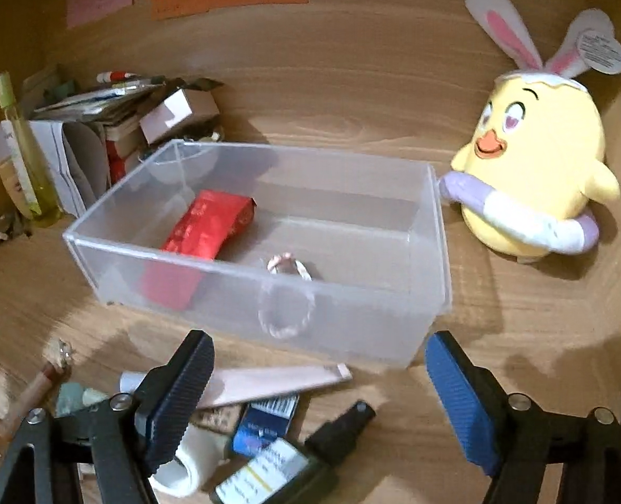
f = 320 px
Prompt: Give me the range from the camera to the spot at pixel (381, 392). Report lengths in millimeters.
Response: It's roughly 190 millimeters from the lens.

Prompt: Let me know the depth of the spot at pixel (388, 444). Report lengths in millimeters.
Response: Somewhere near 163 millimeters.

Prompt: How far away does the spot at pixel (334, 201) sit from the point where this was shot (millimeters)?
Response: It's about 311 millimeters away.

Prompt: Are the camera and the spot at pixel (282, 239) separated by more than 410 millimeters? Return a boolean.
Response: false

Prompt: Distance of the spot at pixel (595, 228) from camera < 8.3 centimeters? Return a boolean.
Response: false

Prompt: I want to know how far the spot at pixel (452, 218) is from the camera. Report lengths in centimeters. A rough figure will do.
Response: Estimated at 33 centimeters.

